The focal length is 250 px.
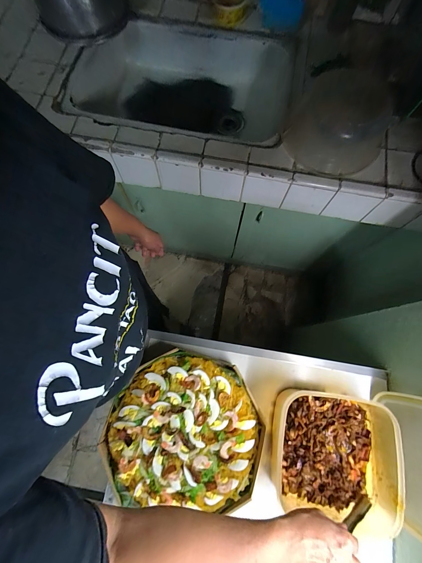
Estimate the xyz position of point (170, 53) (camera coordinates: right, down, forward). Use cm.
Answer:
(-13.3, -75.6, 83.7)

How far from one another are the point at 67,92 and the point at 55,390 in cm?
80.9

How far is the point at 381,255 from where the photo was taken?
86.6cm

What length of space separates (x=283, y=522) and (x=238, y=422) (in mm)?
168

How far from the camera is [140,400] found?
506 millimetres

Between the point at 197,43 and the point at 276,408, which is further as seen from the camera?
the point at 197,43

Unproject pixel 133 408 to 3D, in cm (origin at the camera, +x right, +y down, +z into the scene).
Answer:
(-15.2, 25.0, 49.9)

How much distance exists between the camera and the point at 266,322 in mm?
1355

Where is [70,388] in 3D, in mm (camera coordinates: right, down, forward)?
(-129, 98, 232)

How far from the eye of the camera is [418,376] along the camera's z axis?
1.595ft

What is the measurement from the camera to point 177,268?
4.510ft

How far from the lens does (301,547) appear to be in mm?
316

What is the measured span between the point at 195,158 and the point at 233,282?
0.812m

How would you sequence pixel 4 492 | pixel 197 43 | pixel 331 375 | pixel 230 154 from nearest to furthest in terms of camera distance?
pixel 4 492 < pixel 331 375 < pixel 230 154 < pixel 197 43

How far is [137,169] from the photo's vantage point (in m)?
0.665

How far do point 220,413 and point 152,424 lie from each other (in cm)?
13.4

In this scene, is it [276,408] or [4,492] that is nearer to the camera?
[4,492]

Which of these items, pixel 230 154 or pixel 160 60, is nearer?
pixel 230 154

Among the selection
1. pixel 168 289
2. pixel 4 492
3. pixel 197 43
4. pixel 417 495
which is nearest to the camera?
pixel 4 492

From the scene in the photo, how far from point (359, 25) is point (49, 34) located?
0.905 metres

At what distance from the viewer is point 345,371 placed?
1.851 feet

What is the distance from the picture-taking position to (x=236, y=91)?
33.63 inches

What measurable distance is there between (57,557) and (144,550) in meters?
0.094
